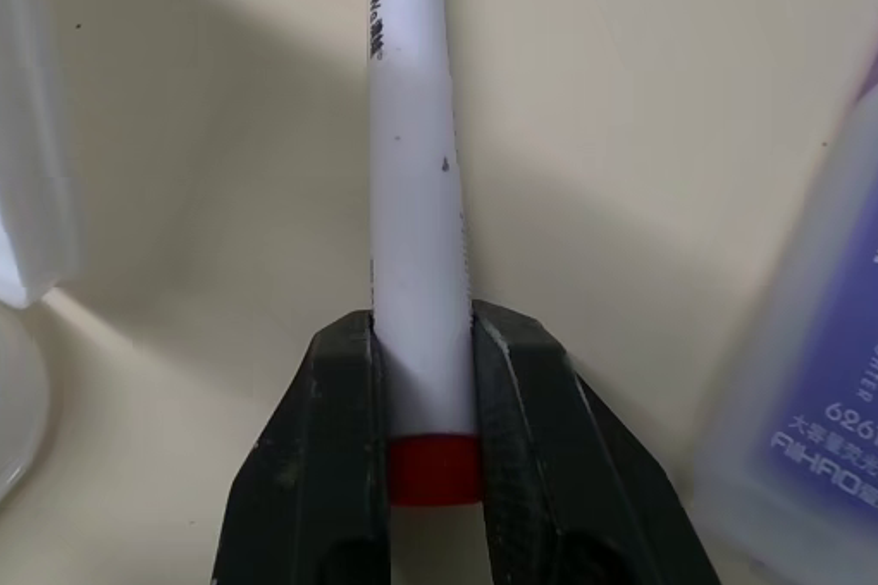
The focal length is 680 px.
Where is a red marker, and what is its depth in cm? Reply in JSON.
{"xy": [415, 191], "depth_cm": 9.6}
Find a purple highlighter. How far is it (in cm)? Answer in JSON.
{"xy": [844, 381], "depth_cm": 8.8}
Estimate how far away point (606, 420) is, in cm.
7.0
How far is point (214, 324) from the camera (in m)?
0.11
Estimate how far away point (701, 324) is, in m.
0.11
